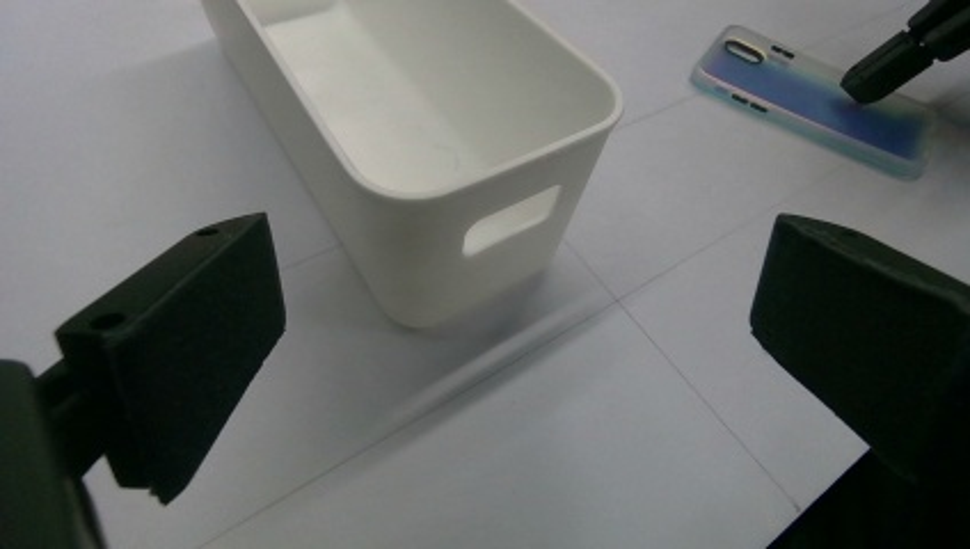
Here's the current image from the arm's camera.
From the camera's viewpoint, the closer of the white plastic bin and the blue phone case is the white plastic bin.
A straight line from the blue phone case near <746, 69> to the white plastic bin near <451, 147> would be 8.8 in long.
